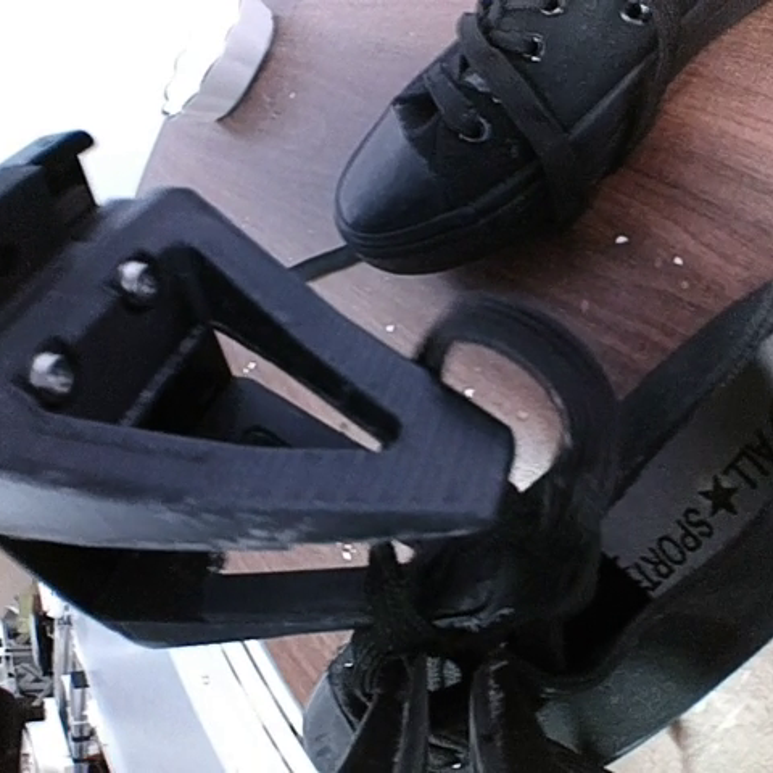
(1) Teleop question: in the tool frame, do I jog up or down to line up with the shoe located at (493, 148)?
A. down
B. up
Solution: B
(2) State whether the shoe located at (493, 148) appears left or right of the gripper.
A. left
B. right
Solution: B
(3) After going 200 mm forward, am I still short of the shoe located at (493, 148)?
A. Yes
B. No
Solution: B
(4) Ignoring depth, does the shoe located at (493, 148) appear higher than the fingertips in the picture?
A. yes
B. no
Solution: A
